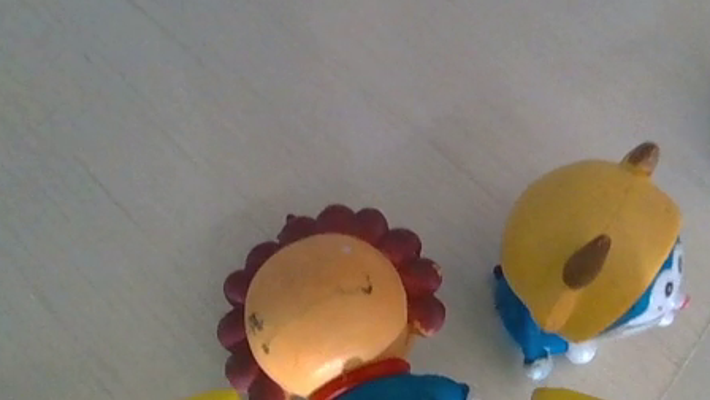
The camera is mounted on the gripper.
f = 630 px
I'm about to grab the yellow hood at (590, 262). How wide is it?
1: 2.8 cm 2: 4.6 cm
1
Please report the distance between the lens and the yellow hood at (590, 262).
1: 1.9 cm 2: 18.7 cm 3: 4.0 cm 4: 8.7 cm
4
